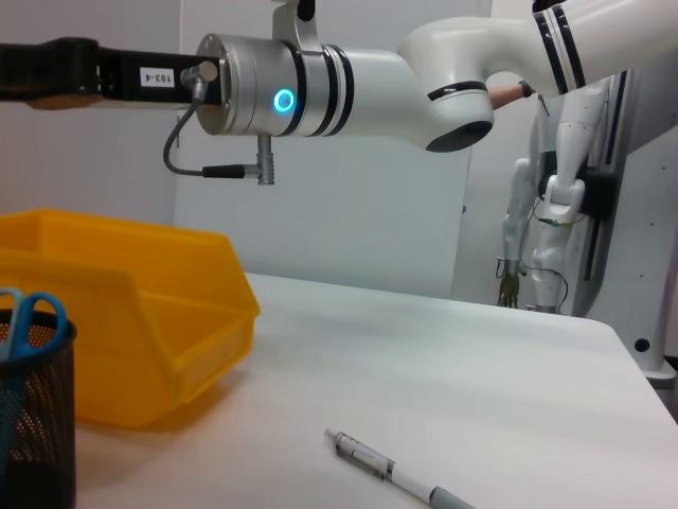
Could you work out the distance between the spot at pixel (607, 402) and the spot at pixel (226, 441)? Measure in metres.
Approximately 0.339 meters.

Which one is more distant from the lens: the spot at pixel (607, 402) or the spot at pixel (226, 441)?
The spot at pixel (607, 402).

depth of the spot at pixel (515, 177)
Measure in metres.
Approximately 2.288 meters.

Tell me: the spot at pixel (131, 112) or the spot at pixel (238, 202), which is nearer the camera?
The spot at pixel (131, 112).

